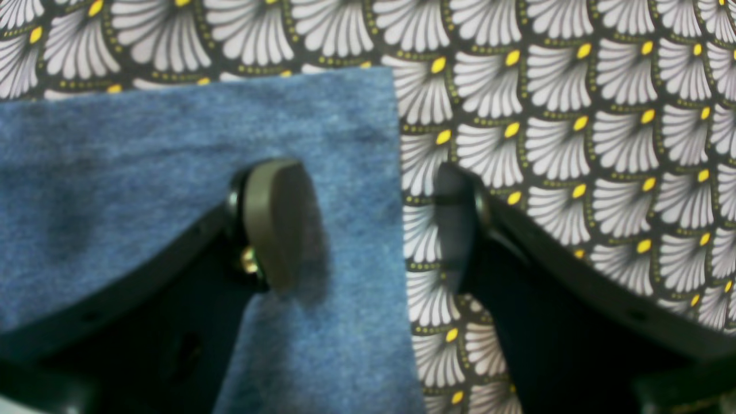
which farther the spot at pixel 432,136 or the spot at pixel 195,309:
the spot at pixel 432,136
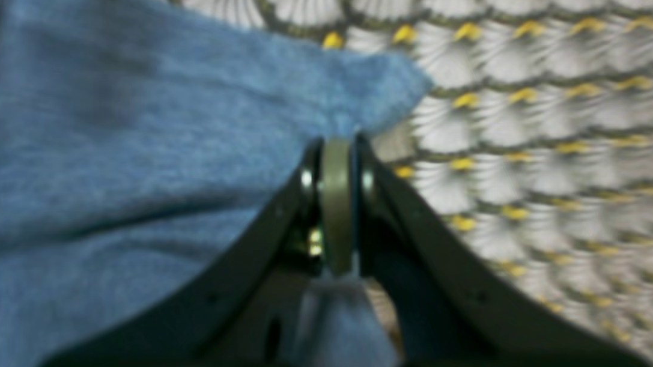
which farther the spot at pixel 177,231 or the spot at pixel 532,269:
the spot at pixel 532,269
